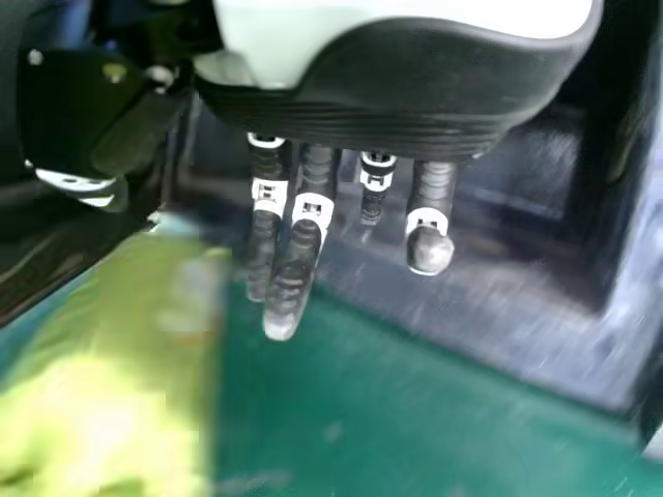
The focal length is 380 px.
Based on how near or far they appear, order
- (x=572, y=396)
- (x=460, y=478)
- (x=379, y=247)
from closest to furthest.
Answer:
(x=460, y=478), (x=572, y=396), (x=379, y=247)

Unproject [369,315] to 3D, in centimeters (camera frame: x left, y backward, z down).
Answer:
(-1.5, -24.0, 5.9)

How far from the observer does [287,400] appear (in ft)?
0.521

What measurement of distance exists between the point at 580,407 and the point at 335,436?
0.133m

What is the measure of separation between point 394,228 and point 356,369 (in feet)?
0.282

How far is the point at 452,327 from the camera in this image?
0.210m

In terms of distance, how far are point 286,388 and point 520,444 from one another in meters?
0.112

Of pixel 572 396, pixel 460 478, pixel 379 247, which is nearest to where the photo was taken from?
pixel 460 478

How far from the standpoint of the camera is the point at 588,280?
0.177 meters

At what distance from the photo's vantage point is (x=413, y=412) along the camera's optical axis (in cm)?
16.3

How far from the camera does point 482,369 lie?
7.84 inches

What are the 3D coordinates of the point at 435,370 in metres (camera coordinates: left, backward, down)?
(-0.051, -0.201, 0.083)

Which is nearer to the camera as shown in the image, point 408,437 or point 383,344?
point 408,437

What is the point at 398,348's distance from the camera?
0.218 meters

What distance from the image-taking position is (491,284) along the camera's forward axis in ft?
0.662

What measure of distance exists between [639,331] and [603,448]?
61mm

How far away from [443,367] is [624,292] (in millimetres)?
107

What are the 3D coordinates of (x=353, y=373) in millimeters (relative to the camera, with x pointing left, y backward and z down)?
(-4, -189, 78)

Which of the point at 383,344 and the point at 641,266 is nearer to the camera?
the point at 641,266

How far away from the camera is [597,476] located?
11.8cm

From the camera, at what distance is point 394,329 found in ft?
0.762

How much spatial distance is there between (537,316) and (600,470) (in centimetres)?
8.7
